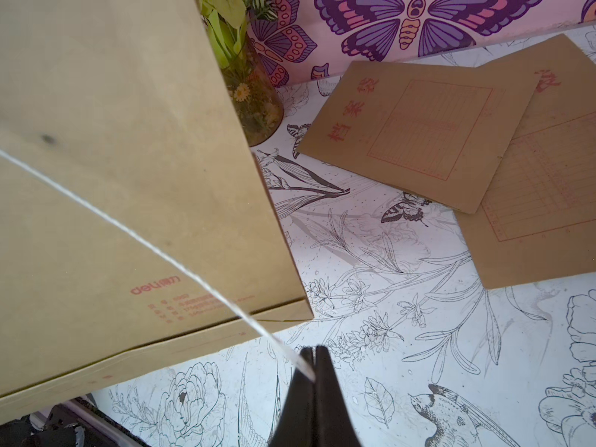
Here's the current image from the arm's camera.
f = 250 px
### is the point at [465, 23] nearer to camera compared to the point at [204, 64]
no

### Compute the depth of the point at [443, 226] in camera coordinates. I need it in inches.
13.5 in

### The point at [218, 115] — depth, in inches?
2.7 in

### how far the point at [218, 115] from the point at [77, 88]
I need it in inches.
1.3 in

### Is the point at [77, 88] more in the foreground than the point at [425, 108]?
yes

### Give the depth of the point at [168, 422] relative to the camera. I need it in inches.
16.4 in

